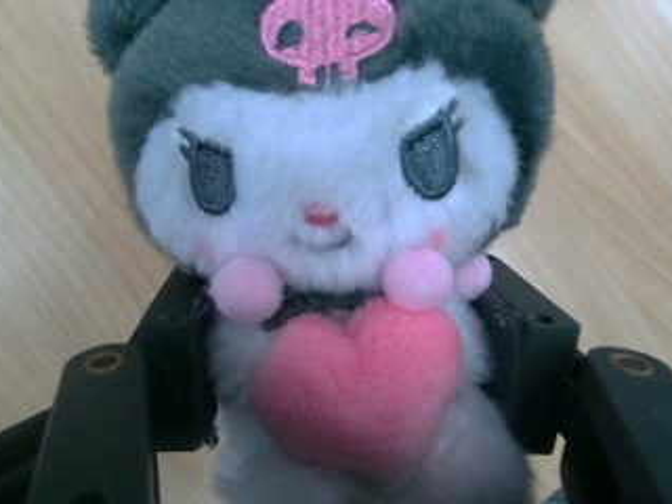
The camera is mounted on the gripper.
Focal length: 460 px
Do you have the small plush toy in sight? (yes/no) Answer: Yes.
How far back from the lens is point (217,164), in m? Just the number. Answer: 0.066
